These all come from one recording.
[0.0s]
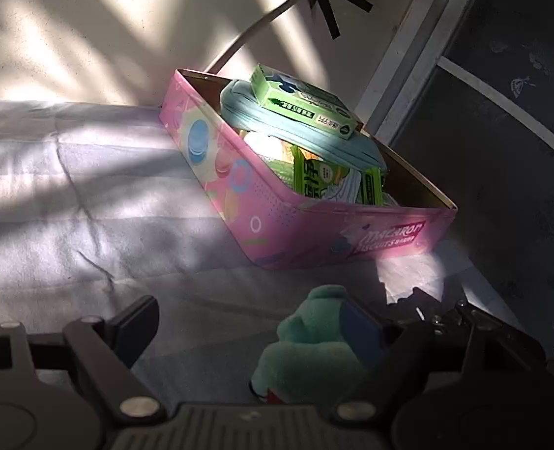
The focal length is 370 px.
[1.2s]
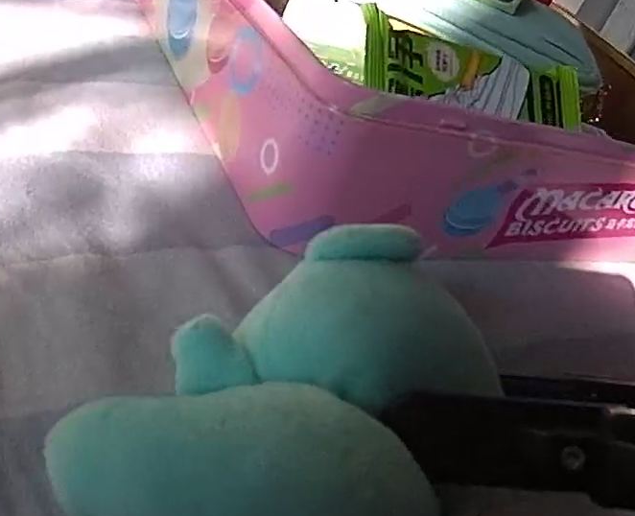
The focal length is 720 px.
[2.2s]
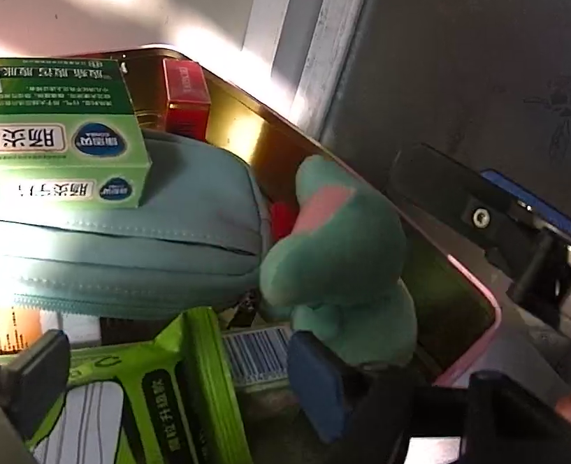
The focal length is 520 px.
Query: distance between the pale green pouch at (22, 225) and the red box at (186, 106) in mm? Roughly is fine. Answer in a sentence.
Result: The distance from the pale green pouch at (22, 225) to the red box at (186, 106) is 115 millimeters.
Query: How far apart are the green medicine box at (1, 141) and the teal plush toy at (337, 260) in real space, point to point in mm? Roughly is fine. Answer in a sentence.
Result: The teal plush toy at (337, 260) lies at a distance from the green medicine box at (1, 141) of about 133 millimeters.
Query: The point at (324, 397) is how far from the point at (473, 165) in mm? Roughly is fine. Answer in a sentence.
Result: The estimated distance from the point at (324, 397) to the point at (473, 165) is 393 millimeters.
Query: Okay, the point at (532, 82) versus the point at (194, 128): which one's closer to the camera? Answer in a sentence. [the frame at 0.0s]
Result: In the depth comparison of the point at (532, 82) and the point at (194, 128), the closer one is the point at (194, 128).
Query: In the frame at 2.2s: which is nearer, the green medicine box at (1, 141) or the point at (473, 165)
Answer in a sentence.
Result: Of the green medicine box at (1, 141) and the point at (473, 165), the camera is closer to the green medicine box at (1, 141).
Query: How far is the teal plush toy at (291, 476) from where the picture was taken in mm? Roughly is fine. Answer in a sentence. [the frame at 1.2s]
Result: The teal plush toy at (291, 476) sits 109 millimeters from the camera.
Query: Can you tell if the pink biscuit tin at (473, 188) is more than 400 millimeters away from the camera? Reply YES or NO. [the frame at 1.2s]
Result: NO
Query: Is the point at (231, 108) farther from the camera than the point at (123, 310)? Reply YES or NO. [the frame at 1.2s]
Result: YES
